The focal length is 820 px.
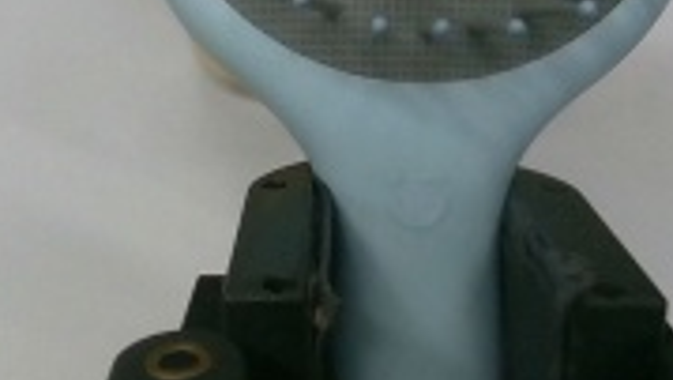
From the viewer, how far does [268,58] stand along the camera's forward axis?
8.4 cm

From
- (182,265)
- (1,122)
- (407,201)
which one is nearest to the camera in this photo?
(407,201)

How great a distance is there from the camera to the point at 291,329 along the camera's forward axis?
0.066 m

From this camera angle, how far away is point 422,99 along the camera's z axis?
82mm

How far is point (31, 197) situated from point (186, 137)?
0.055 meters

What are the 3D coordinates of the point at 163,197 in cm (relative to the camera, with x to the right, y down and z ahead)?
(-5.7, 0.3, 26.9)

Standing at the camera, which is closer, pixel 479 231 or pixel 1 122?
pixel 479 231

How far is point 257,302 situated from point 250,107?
230mm

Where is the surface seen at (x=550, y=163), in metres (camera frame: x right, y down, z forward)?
(0.070, -0.009, 0.268)

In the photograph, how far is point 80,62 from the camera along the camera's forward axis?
0.308m

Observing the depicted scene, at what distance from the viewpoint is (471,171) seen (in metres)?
0.082

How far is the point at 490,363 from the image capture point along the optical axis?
84 mm

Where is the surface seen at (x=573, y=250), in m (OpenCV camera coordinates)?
(0.021, 0.005, 0.074)

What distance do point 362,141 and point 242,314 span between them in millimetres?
24

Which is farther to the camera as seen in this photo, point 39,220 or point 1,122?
point 1,122

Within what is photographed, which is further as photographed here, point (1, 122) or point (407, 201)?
point (1, 122)

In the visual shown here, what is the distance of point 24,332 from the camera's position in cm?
24.2

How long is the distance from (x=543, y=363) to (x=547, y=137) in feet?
0.694

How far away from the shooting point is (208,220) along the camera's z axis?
0.262m

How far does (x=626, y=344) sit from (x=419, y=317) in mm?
22

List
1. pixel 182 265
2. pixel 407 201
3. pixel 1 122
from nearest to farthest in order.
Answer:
pixel 407 201 → pixel 182 265 → pixel 1 122

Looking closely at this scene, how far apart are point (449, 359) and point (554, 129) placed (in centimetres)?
20.6

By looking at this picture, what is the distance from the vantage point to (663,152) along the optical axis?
268 mm
